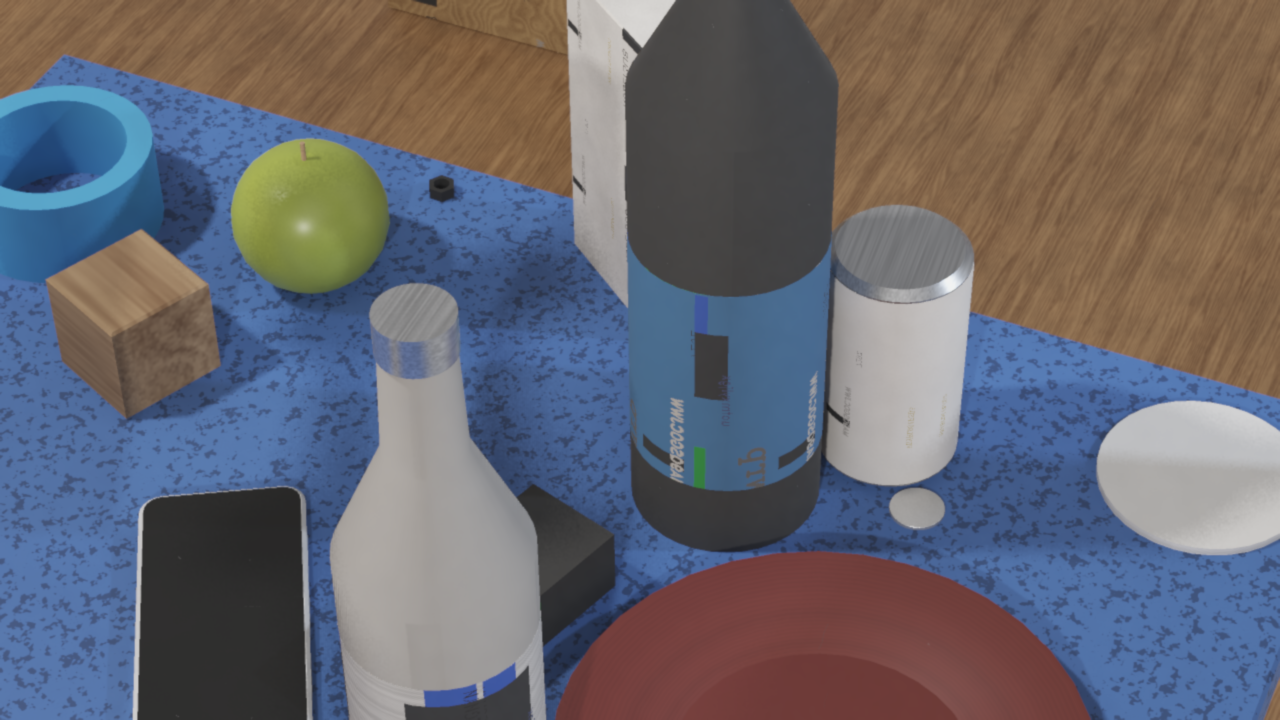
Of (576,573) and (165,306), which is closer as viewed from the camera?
(576,573)

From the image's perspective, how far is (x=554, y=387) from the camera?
137.0 centimetres

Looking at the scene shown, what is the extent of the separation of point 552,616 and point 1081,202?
1598 millimetres

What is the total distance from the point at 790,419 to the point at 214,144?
1.384 feet

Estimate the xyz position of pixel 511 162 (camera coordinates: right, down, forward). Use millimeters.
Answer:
(-127, -195, 2801)

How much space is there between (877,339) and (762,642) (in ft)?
0.469

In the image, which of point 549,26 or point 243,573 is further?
point 549,26

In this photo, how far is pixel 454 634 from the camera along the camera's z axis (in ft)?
3.326

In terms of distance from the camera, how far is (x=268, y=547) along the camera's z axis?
4.207 feet

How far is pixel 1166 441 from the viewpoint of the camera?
1.333m

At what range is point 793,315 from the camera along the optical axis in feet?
3.945

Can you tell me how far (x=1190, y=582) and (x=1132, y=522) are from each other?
0.041m

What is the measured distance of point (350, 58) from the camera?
292.9cm

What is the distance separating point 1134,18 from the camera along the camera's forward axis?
2.969 metres

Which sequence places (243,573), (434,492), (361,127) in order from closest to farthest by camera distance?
(434,492), (243,573), (361,127)

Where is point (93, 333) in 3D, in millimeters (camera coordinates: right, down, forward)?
(-258, -13, 1335)

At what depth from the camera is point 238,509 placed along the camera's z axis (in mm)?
1300

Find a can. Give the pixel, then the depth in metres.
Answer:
[895, 344], 1.253 metres
